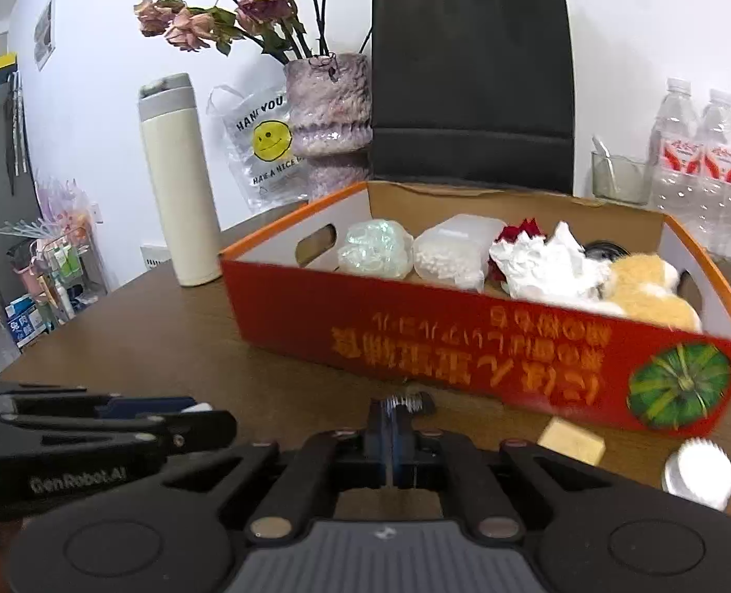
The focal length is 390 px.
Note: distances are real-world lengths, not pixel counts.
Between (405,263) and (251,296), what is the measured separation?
5.39 inches

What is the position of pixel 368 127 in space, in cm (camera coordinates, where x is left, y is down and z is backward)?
(-0.2, -23.9, -51.1)

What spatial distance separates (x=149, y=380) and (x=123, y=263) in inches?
53.47

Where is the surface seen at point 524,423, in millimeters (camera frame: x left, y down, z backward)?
(-84, 67, -185)

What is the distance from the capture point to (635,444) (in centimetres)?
15.6

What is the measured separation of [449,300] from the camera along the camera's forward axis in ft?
0.584

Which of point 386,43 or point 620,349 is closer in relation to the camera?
point 620,349

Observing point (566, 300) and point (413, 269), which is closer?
point (566, 300)

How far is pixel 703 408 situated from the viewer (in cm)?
13.5

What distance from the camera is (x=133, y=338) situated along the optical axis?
309mm

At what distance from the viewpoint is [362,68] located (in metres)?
0.472

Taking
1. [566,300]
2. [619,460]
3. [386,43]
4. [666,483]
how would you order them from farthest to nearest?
[386,43] > [566,300] > [619,460] > [666,483]

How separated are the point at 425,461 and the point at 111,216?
1554 mm

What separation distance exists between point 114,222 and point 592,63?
59.31 inches

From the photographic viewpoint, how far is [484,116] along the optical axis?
1.282 feet

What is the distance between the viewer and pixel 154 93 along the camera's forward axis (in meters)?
0.299

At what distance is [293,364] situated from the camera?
0.254 meters
